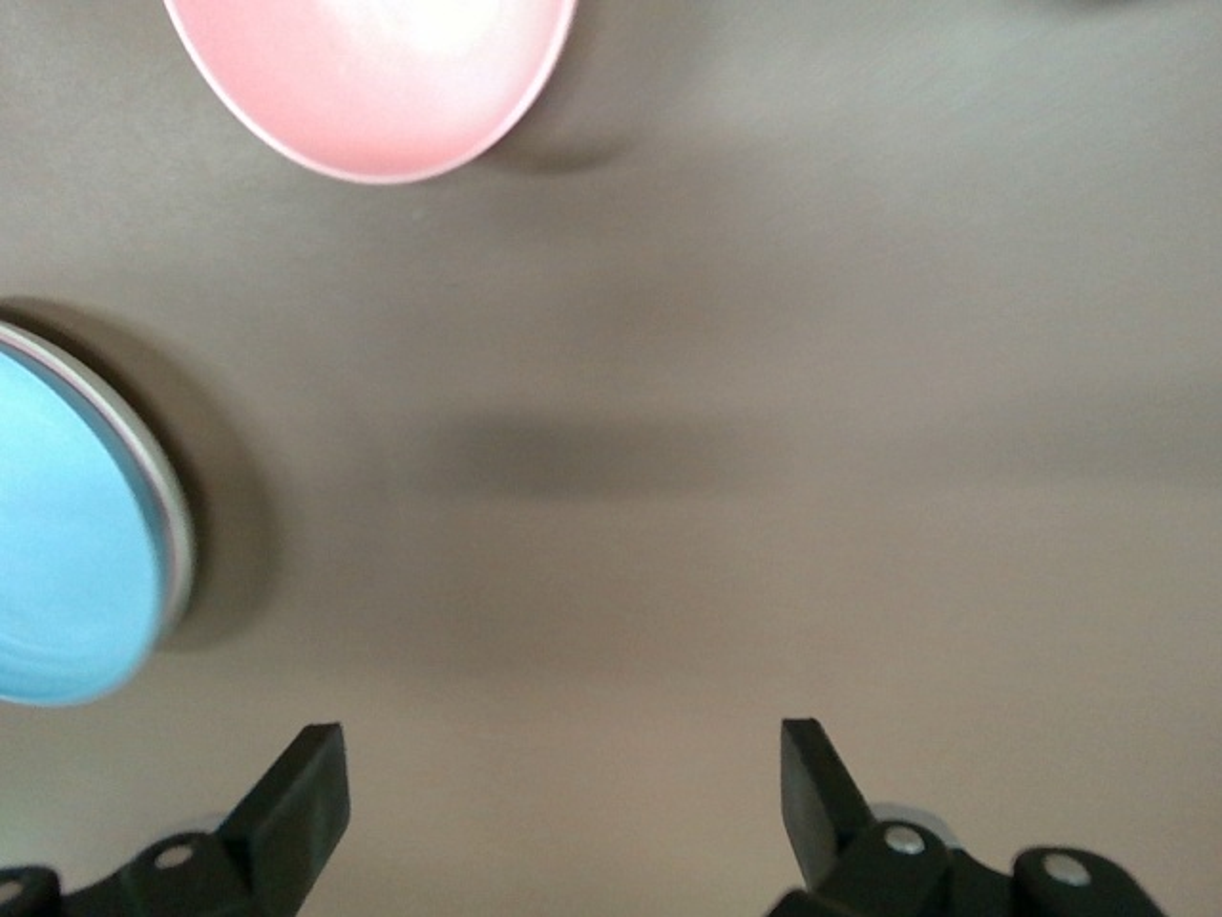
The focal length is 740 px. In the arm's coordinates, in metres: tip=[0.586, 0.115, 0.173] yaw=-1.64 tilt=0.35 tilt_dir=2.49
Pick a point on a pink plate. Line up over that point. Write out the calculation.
Pink plate: at (371, 90)
Where the gripper would land: (665, 440)
Error right in the picture ~ -0.112 m
Error up in the picture ~ 0.140 m
Picture right, in the arm's axes = (cos(yaw), sin(yaw)) = (cos(-1.64), sin(-1.64)) = (-0.069, -0.998)
Picture up, in the arm's axes = (-sin(yaw), cos(yaw)) = (0.998, -0.069)
Move = error right * picture right + error up * picture up = -0.112 * (-0.069, -0.998) + 0.140 * (0.998, -0.069) = (0.147, 0.102) m
Goal = tip + move = (0.586, 0.115) + (0.147, 0.102) = (0.733, 0.217) m
Distance to move = sqrt(0.147**2 + 0.102**2) = 0.179 m
Lined up already (within 0.02 m)? 0.179 >= 0.02, so no
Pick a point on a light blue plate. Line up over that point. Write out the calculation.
Light blue plate: at (96, 524)
Where the gripper would land: (665, 440)
Error right in the picture ~ -0.279 m
Error up in the picture ~ -0.049 m
Picture right, in the arm's axes = (cos(yaw), sin(yaw)) = (cos(-1.64), sin(-1.64)) = (-0.069, -0.998)
Picture up, in the arm's axes = (-sin(yaw), cos(yaw)) = (0.998, -0.069)
Move = error right * picture right + error up * picture up = -0.279 * (-0.069, -0.998) + (-0.049) * (0.998, -0.069) = (-0.030, 0.282) m
Goal = tip + move = (0.586, 0.115) + (-0.030, 0.282) = (0.556, 0.397) m
Distance to move = sqrt((-0.030)**2 + 0.282**2) = 0.284 m
Lined up already (within 0.02 m)? 0.284 >= 0.02, so no
